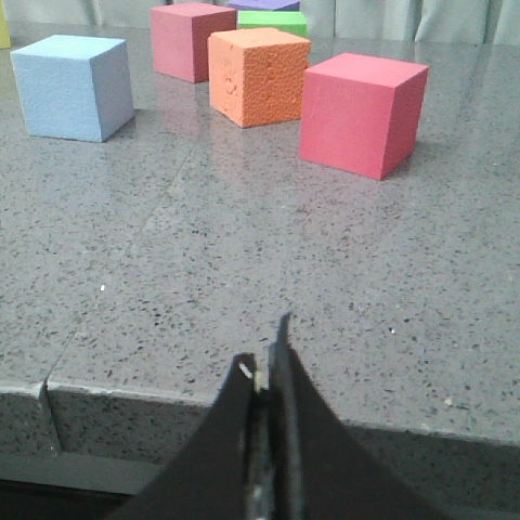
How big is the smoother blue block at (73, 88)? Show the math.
Real size ~ 8.0 cm
Edge pixels: (19, 95), (129, 82)
Apparent size = sqrt((129 - 19)**2 + (95 - 82)**2) = 111 px
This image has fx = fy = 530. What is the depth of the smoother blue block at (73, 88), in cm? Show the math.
Distance = focal length * real size / apparent size = 530 * 8.0 / 111 = 38.2 cm
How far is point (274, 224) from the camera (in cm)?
29.6
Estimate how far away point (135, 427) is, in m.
0.20
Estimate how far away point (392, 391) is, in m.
0.20
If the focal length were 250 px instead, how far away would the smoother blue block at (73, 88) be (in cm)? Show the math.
Distance = focal length * real size / apparent size = 250 * 8.0 / 111 = 18.0 cm
